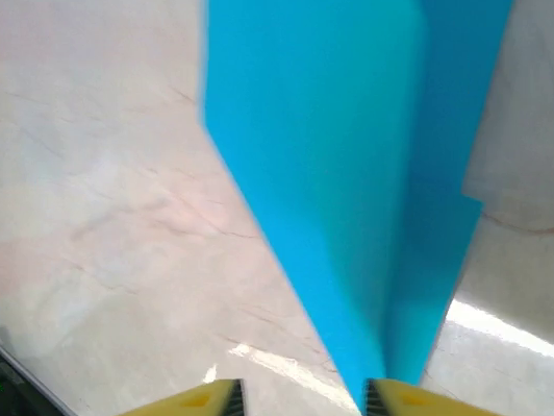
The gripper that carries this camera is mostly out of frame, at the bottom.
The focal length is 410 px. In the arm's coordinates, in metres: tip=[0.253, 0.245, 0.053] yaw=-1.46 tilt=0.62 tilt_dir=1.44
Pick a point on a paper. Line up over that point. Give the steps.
Paper: pixel (354, 149)
Spot straight below the gripper: (384, 321)
Error right in the picture ≈ -0.011 m
Error up in the picture ≈ 0.052 m
Picture right, in the arm's axes = (cos(yaw), sin(yaw)) = (cos(-1.46), sin(-1.46)) = (0.111, -0.994)
Picture up, in the arm's axes = (-sin(yaw), cos(yaw)) = (0.994, 0.111)
Move = error right × picture right + error up × picture up = -0.011 × (0.111, -0.994) + 0.052 × (0.994, 0.111) = (0.050, 0.017) m
Target = tip + move = (0.253, 0.245) + (0.050, 0.017) = (0.303, 0.262) m
Distance to move = √(0.050² + 0.017²) = 0.053 m
Already lined up (within 0.02 m)? 0.053 ≥ 0.02, so no
